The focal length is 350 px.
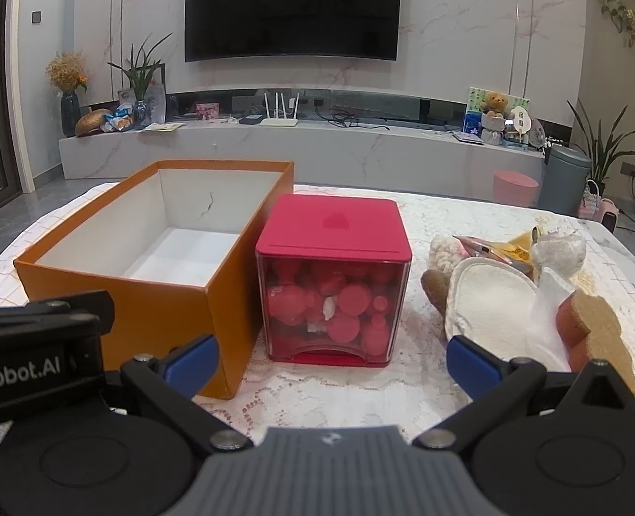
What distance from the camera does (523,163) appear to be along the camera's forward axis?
1574 mm

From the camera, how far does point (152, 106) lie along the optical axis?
6.124 ft

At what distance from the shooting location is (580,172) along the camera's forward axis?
1.334 m

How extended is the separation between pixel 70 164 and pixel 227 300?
7.905 ft

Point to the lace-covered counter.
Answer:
[386, 388]

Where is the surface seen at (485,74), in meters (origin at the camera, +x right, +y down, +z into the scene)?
(0.900, -1.000, 1.591)

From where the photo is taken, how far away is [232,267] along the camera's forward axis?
276 mm

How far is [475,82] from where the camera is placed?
1631mm

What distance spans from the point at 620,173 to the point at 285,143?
2.197m

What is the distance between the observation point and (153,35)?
1666mm

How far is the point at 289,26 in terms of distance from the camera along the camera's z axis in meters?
1.537

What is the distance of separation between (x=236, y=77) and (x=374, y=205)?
181.6cm

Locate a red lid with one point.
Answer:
(334, 227)

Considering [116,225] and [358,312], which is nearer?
[358,312]

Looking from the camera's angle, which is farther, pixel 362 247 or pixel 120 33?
pixel 120 33

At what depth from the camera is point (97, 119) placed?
5.869ft

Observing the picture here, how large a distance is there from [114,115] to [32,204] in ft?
2.506

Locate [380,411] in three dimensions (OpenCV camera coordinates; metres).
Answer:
(0.052, 0.129, 0.276)

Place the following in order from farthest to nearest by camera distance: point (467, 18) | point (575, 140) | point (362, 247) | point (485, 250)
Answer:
point (575, 140) → point (467, 18) → point (485, 250) → point (362, 247)
